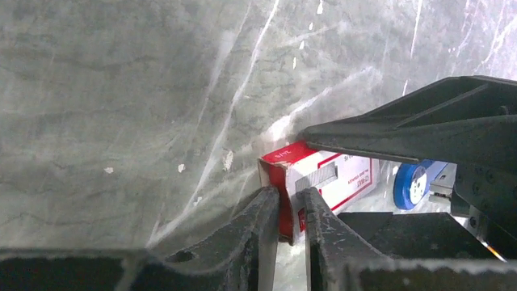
How far should the hand move laterally to line up with the red-and-white box near <297, 167> in inches?

right 0.1 inches

I need the approach-axis distance from the fingertips to the red-and-white box near <297, 167>. Report lengths in inches.

approx. 0.2 inches

